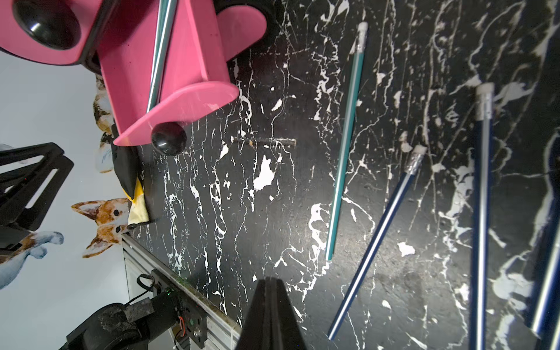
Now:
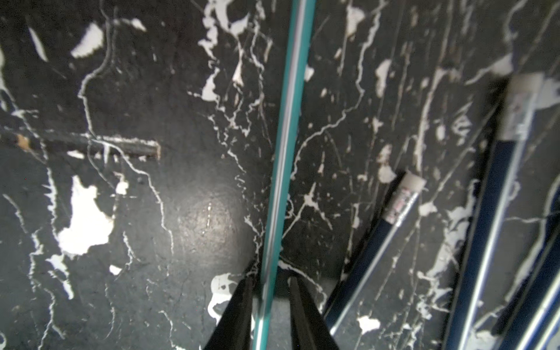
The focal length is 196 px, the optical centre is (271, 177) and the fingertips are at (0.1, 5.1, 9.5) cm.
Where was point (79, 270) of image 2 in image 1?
[258, 197]
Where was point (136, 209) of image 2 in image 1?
[283, 169]
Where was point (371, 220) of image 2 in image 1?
[399, 174]
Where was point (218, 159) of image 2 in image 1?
[318, 144]
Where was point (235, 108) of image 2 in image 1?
[327, 122]
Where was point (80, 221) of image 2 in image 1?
[262, 174]
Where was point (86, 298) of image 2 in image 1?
[258, 212]
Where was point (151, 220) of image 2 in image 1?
[288, 174]
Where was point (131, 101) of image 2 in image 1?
[288, 124]
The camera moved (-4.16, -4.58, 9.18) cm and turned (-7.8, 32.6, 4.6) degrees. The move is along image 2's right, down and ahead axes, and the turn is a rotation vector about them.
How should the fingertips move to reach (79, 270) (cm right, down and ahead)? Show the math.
Same point in image 1: (258, 197)
Lens distortion: small
Without the rotation = (258, 197) rotated by (7.8, -32.6, -4.6) degrees = (128, 178)
Parallax in y = 178 − 270 = -92 px
Pixels from centre = 178 − 177 = 1 px
Depth = (focal length × move down − pixels from centre × move ahead) ÷ parallax = (196 × (-4.58) − 1 × 9.18) ÷ (-92) = (-897.68 − 9.18) ÷ (-92) = -906.86 ÷ (-92) = 9.9 cm
Right of the camera ≈ -9.7 cm
Down from the camera ≈ 4.4 cm
From the fingertips = (right, down, depth) − fingertips = (-9.7, 4.4, 9.9) − (0.1, 5.1, 9.5) = (-9.8, -0.7, 0.4) cm
Would the fingertips close on that exact spot? no
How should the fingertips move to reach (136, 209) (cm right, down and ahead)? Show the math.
Same point in image 1: (283, 169)
Lens distortion: small
Without the rotation = (283, 169) rotated by (7.8, -32.6, -4.6) degrees = (159, 142)
Parallax in y = 142 − 209 = -67 px
Pixels from centre = 142 − 177 = -35 px
Depth = (focal length × move down − pixels from centre × move ahead) ÷ parallax = (196 × (-4.58) − (-35) × 9.18) ÷ (-67) = (-897.68 − (-321.3)) ÷ (-67) = -576.38 ÷ (-67) = 8.6 cm
Right of the camera = (x − centre x) × depth ÷ focal length = (136 − 271) × 8.6 ÷ 196 = -5.9 cm
Down from the camera = (y − centre y) × depth ÷ focal length = (209 − 177) × 8.6 ÷ 196 = 1.4 cm
From the fingertips = (right, down, depth) − fingertips = (-5.9, 1.4, 8.6) − (0.1, 5.1, 9.5) = (-6.0, -3.7, -0.9) cm
Would the fingertips close on that exact spot? no
